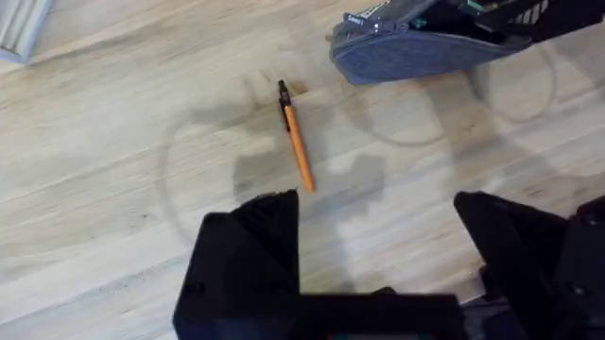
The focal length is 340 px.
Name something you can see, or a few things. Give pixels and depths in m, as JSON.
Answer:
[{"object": "orange pen", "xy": [295, 146], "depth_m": 0.440}]

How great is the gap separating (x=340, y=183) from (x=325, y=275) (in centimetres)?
12.7

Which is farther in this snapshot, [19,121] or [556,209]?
[556,209]

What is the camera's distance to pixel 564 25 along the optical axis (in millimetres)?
312

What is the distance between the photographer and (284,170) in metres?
0.45

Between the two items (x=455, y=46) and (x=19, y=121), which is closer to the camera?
(x=455, y=46)

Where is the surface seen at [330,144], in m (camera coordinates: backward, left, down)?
(-0.451, -0.040, -0.037)

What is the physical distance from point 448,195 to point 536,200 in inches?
5.36

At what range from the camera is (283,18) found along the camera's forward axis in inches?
16.86

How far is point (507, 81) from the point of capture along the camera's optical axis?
18.62 inches

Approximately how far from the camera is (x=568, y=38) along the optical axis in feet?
1.57

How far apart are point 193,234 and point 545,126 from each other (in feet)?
1.67

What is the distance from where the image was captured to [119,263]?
43.2 centimetres

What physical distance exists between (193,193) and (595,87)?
0.58 m

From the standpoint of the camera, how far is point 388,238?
1.553ft

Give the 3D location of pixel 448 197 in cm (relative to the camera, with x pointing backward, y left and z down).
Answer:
(-47.9, -20.7, 3.4)

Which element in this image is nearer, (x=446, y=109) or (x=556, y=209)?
(x=446, y=109)

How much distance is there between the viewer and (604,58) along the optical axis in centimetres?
48.7
